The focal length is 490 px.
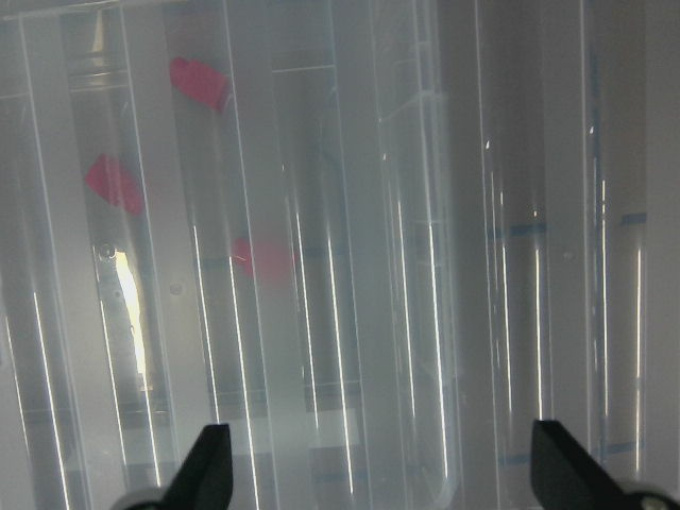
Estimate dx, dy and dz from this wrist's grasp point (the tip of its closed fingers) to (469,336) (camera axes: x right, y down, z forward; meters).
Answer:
(0.114, 0.026, 0.342)

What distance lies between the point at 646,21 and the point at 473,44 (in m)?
0.167

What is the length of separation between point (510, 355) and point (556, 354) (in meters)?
0.048

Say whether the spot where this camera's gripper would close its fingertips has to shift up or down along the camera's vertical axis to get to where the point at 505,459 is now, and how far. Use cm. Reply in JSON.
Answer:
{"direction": "down", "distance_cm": 16.0}

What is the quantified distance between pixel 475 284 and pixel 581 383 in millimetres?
156

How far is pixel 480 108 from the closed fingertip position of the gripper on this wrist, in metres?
0.389

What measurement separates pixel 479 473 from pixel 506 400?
0.085 m

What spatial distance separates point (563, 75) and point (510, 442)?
374mm

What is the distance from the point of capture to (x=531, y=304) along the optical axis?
19.62 inches

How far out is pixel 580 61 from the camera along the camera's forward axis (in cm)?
46.8

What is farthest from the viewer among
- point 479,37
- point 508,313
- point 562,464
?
point 508,313

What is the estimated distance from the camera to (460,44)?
0.463m

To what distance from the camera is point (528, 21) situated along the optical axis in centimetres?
46.2

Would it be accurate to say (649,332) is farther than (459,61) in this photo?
Yes

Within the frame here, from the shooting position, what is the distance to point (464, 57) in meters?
0.465

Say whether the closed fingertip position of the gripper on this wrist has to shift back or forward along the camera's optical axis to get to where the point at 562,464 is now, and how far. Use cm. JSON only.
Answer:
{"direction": "back", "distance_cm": 3.5}

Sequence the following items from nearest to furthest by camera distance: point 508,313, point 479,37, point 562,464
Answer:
point 562,464
point 479,37
point 508,313

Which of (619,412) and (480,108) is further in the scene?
(619,412)

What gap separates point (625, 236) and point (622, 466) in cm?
24.9

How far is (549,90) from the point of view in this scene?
472 millimetres

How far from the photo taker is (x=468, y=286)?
0.495 m

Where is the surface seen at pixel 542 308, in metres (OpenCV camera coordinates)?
(0.199, 0.058, 0.499)

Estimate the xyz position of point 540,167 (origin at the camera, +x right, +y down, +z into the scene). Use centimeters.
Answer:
(19.0, -8.3, 48.1)

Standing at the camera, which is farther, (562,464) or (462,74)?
(462,74)

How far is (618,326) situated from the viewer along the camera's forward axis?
0.503 metres

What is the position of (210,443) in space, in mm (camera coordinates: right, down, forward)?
(-37, 52, 133)

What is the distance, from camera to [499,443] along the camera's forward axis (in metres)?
0.517
